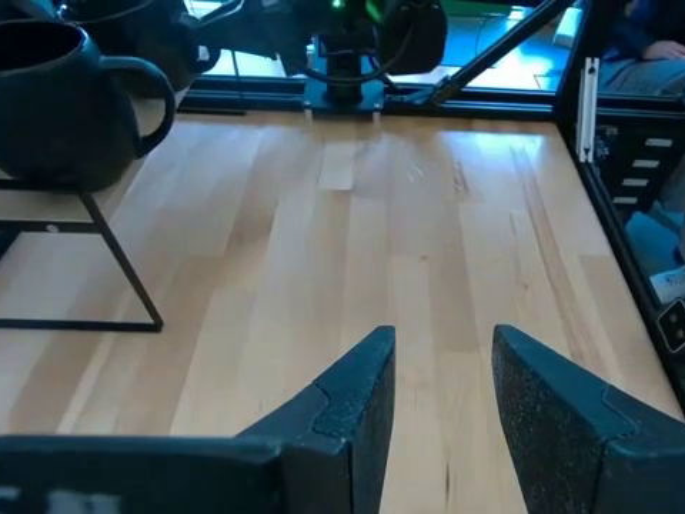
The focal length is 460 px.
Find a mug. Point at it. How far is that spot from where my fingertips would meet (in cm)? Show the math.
Where the fingertips would meet: at (442, 342), depth ≈ 11.0 cm
Mug: at (26, 73), depth ≈ 29.1 cm
Forward = object depth - fingertip depth = 29.1 - 11.0 = 18.1 cm
Right of the fingertips ≈ -24.8 cm
Down from the fingertips ≈ -13.9 cm
Total distance = sqrt(forward^2 + right^2 + down^2) = sqrt(18.1^2 + (-24.8)^2 + (-13.9)^2) = 33.7 cm
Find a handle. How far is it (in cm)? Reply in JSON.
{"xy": [136, 64], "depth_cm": 34.4}
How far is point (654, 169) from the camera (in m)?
0.831
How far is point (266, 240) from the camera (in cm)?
55.7
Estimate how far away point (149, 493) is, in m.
0.036
